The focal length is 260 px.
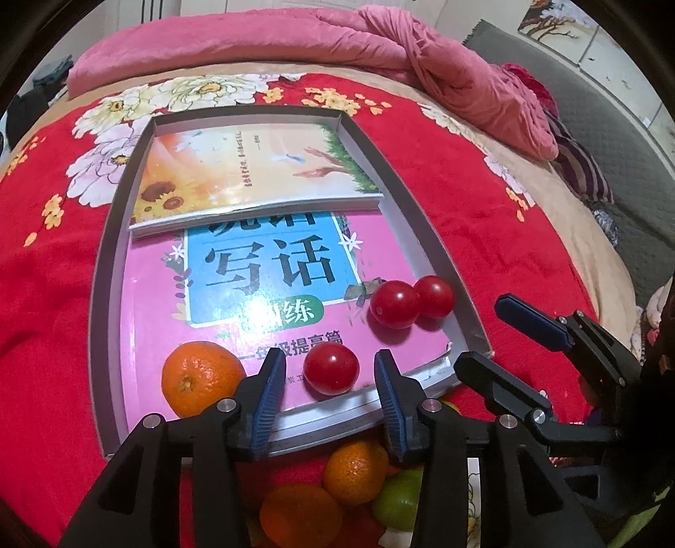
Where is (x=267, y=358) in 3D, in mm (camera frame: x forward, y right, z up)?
(109, -29, -31)

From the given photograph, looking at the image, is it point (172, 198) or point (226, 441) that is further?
point (172, 198)

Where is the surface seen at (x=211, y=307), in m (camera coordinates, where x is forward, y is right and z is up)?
(0.143, -0.072, -0.011)

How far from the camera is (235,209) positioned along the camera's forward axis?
0.544ft

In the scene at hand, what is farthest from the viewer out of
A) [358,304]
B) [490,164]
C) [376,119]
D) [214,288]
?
[490,164]

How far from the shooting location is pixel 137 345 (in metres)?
0.118

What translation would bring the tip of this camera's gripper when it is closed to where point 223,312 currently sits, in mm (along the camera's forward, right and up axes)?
(13, -64, 21)

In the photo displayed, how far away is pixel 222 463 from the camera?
5.3cm

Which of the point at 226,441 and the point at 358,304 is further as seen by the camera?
the point at 358,304

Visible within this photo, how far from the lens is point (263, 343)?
14.1 cm

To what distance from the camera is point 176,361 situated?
0.316 feet

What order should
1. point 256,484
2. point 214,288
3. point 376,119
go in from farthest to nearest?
point 376,119 > point 214,288 > point 256,484

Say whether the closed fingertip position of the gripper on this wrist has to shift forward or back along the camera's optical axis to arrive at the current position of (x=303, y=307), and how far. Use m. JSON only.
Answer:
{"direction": "forward", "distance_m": 0.028}

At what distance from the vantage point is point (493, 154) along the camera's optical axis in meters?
0.419

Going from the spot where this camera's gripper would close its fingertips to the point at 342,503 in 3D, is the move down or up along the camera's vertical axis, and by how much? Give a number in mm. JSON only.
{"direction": "down", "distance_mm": 77}

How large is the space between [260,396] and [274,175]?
177 millimetres

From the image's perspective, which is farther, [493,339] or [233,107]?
[233,107]

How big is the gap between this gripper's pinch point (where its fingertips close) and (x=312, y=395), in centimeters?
2.7

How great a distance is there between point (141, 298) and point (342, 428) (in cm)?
14.0

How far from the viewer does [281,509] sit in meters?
0.084

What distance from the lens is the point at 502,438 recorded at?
0.182 ft

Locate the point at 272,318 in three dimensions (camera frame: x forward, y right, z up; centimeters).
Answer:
(15.0, -3.6, -1.7)

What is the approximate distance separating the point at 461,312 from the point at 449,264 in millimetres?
36

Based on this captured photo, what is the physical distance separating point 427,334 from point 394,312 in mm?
42

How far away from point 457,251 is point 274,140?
208 millimetres

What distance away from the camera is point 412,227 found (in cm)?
20.3

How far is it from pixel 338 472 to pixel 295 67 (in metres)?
0.662
